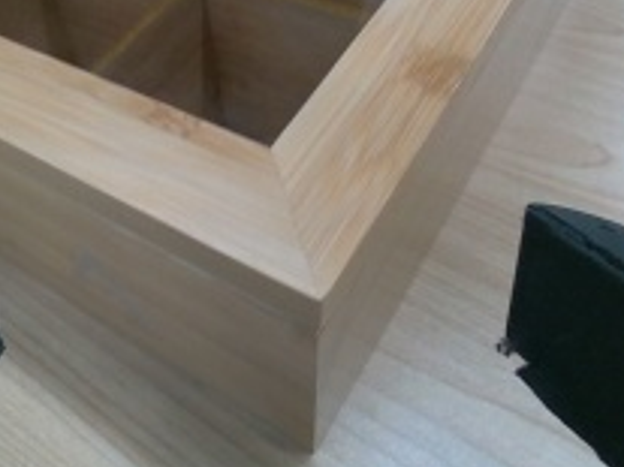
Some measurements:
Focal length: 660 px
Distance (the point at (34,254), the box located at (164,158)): 8 cm.
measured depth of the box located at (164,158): 12 cm.
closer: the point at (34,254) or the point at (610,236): The point at (610,236).
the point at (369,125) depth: 13 cm.
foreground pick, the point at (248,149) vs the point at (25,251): The point at (248,149).
